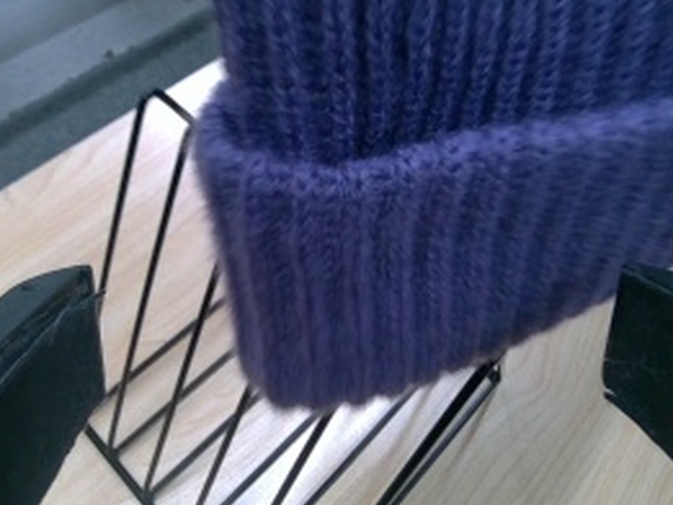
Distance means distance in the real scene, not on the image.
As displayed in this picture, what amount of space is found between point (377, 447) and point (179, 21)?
1.483m

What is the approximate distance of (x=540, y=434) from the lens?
1.060ft

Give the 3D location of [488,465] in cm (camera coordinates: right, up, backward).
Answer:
(8.2, -11.6, -31.1)

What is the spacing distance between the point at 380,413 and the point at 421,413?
0.024 meters

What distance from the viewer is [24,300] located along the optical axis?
74 mm

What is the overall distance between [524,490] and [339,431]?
10.3 centimetres

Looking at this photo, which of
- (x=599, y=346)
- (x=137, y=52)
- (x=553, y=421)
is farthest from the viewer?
(x=137, y=52)

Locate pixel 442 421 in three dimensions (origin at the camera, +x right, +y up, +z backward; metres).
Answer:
(0.058, -0.094, -0.317)

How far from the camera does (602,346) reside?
14.13 inches

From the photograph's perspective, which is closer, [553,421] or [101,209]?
[553,421]

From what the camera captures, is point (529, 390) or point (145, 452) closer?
point (145, 452)

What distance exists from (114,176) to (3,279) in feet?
0.361

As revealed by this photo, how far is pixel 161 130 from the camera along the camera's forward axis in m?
0.447

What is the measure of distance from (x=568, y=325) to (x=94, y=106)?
1.245 m

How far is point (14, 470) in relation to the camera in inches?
2.56

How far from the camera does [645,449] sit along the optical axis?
322 mm

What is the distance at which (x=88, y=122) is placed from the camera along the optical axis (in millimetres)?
1265

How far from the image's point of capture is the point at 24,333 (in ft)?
0.226

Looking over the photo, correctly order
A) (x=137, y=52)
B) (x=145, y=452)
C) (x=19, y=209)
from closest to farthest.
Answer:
(x=145, y=452)
(x=19, y=209)
(x=137, y=52)

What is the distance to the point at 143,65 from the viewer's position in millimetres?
1395

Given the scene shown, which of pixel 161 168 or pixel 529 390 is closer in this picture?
pixel 529 390

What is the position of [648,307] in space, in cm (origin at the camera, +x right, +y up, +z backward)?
(4.5, -0.8, -8.5)

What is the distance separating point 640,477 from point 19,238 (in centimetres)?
41.3
